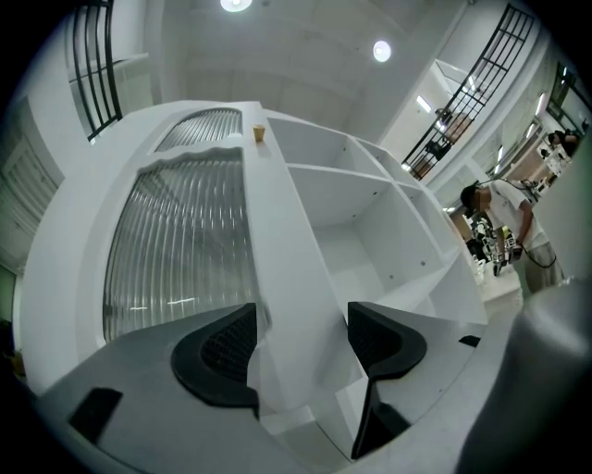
Question: Is a small brown knob in the frame? Reply YES or NO.
Answer: YES

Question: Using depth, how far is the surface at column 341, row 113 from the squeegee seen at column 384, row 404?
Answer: squeegee not visible

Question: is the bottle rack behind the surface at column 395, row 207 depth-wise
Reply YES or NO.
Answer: not in view

